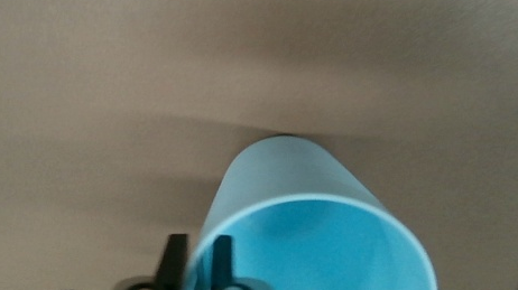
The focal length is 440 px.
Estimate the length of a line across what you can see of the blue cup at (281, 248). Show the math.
Actual size ≈ 6.8 cm
Edge pixels: (192, 254), (418, 239)
Size in the image = √((418 − 192)² + (254 − 239)²) = 226 px
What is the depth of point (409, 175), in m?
0.203
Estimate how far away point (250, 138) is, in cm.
20.2
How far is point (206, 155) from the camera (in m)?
0.206
